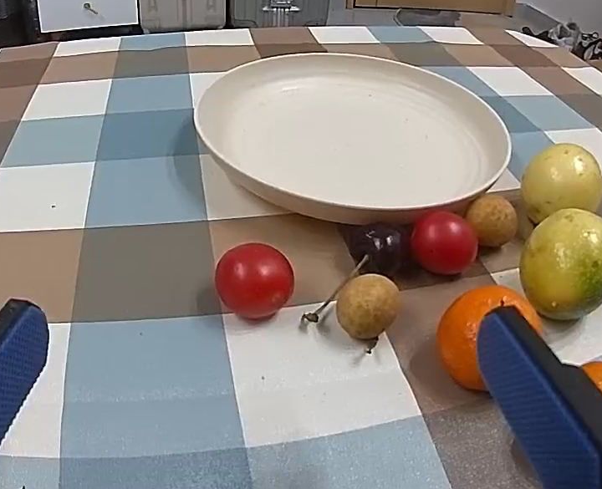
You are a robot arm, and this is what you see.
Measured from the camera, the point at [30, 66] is 16.4 inches away.
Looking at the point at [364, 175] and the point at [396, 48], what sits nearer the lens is the point at [364, 175].
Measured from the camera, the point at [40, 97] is 14.7 inches away.
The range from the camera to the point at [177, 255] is 9.8 inches.
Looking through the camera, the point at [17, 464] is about 6.1 inches away.
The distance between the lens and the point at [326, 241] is 10.5 inches.
